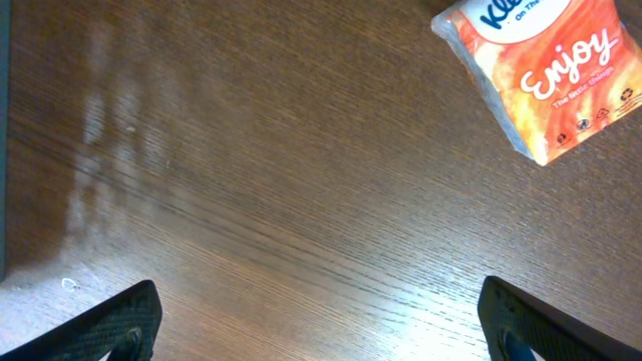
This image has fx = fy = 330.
In the tool frame, the up-or-down offset from the tool line to the orange-and-white tissue pack is 2.5 inches up.
In the photo, the orange-and-white tissue pack is found to the right of the gripper.
The forward offset of the orange-and-white tissue pack from the gripper's fingertips along the gripper's pointing direction is 2.1 inches.
